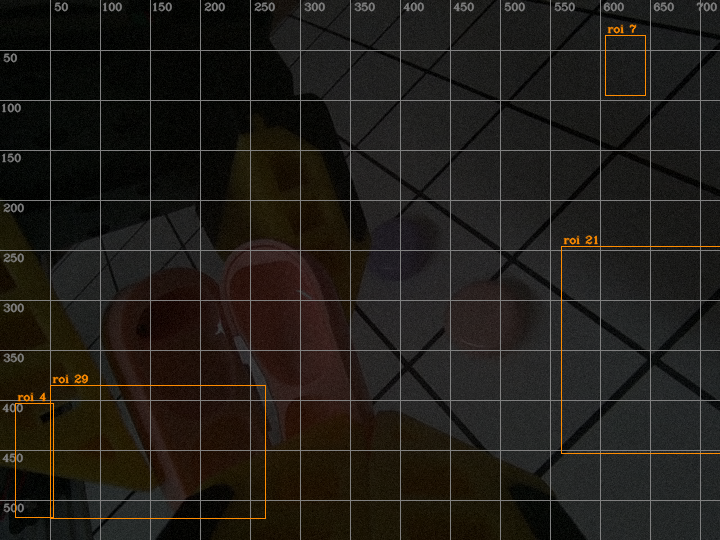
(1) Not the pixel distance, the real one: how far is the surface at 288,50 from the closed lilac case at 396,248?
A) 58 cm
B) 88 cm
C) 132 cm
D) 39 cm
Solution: D)
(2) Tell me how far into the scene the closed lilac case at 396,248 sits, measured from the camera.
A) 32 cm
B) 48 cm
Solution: A)
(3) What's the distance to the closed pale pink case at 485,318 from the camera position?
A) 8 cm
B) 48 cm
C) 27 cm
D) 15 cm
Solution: C)
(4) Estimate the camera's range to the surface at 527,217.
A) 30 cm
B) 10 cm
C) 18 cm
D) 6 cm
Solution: A)
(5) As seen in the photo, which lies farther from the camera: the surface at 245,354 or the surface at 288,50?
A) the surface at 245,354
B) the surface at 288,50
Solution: B)
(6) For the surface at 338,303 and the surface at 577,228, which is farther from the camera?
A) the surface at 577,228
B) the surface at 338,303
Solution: A)
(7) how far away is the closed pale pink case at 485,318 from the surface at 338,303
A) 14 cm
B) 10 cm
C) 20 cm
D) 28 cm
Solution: C)
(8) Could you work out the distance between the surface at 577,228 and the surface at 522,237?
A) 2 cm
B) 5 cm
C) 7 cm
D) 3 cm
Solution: D)
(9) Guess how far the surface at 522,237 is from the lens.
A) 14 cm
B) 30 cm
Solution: B)
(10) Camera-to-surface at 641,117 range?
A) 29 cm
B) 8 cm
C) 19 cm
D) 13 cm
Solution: A)
